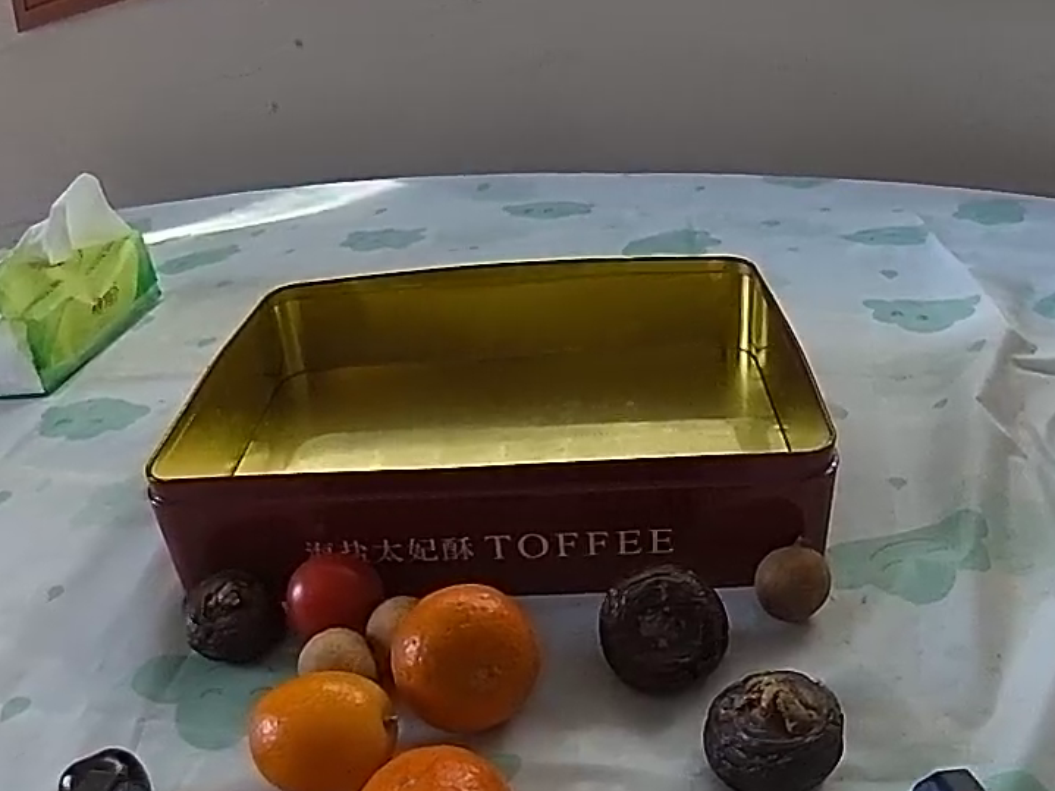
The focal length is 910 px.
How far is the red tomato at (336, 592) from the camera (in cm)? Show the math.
Real span ≈ 3.1 cm
Opposite edges: (286, 599), (383, 587)
Span in pixels = √((383 − 286)² + (599 − 587)²) = 98 px
Distance = focal length × real span ÷ span in pixels = 910 × 3.1 ÷ 98 = 28.8 cm
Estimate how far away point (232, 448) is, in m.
0.38
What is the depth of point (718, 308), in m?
0.42
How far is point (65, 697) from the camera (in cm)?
27.5
